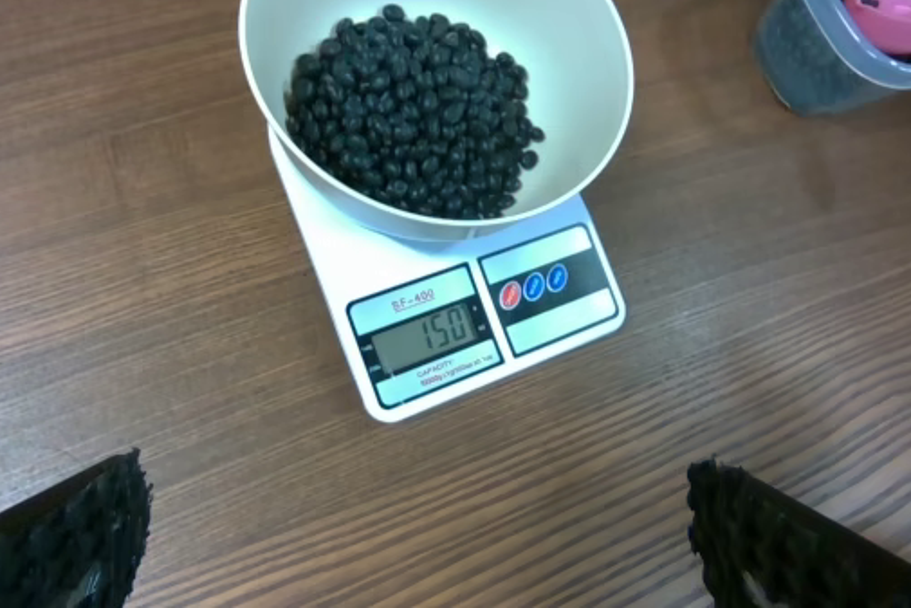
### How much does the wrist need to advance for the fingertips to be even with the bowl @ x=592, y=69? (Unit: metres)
About 0.226 metres, forward only.

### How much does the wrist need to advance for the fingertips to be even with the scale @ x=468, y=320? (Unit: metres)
About 0.190 metres, forward only.

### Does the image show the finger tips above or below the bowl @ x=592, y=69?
In the image, the finger tips are below the bowl @ x=592, y=69.

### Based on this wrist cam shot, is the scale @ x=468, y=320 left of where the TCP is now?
No

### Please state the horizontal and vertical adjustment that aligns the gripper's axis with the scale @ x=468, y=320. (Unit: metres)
You'd move 0.018 metres right and 0.076 metres down.

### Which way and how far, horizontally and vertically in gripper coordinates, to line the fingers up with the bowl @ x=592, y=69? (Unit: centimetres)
It's 7.7 centimetres right and 4.2 centimetres up.

